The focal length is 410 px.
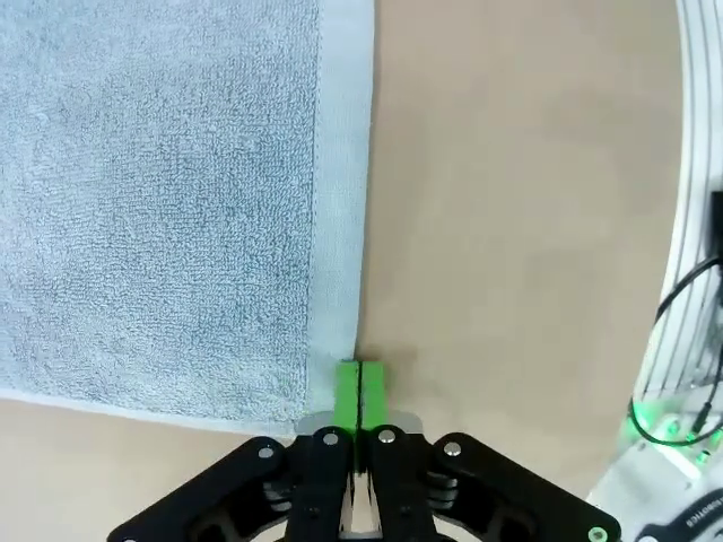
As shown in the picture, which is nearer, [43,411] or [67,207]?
[67,207]

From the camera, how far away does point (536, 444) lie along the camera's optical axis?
17.8cm

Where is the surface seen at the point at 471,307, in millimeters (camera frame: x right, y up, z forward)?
(42, -11, 153)

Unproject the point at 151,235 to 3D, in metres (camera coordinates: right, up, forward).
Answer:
(-0.076, 0.016, 0.135)

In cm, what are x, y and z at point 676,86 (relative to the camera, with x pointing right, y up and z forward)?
(14.1, 8.6, 13.0)

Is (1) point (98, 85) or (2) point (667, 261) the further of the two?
(2) point (667, 261)

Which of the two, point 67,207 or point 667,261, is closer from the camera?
point 67,207

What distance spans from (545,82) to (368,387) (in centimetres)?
12.6

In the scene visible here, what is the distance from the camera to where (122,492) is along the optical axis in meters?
0.172

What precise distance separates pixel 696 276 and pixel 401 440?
1.264 feet

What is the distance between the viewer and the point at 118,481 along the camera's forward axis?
0.555ft

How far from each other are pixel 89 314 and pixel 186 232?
0.192ft

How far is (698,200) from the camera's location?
0.296 meters

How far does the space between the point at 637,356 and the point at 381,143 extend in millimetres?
158

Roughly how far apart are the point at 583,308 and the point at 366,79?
4.96 inches

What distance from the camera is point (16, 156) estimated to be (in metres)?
0.119

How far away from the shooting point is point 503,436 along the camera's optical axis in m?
0.174

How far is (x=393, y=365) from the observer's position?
0.517 feet

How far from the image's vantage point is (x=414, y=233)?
14.3 centimetres

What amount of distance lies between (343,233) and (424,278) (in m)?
0.033

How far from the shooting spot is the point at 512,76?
128 millimetres
